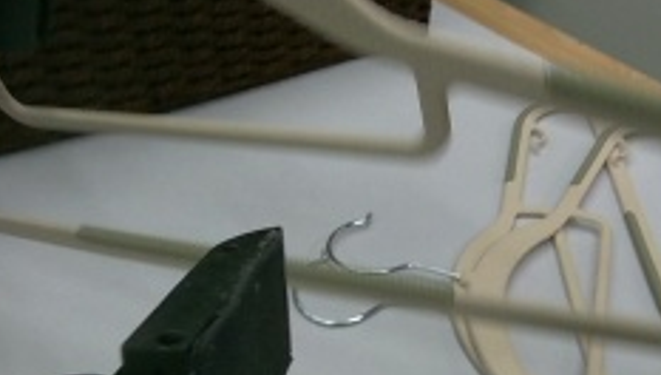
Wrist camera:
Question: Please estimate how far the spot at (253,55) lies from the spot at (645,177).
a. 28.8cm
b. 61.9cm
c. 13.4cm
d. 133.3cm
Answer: a.

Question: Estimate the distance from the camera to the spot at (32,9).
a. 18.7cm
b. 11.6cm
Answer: a.

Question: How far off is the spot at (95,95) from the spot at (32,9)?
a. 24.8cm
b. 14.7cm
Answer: a.

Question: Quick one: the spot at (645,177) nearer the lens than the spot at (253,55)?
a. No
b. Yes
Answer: b.

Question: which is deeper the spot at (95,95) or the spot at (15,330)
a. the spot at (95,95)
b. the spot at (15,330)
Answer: a.

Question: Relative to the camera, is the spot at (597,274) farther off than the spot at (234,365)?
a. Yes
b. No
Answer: a.

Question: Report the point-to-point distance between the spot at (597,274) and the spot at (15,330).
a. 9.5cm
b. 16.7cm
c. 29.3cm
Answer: c.

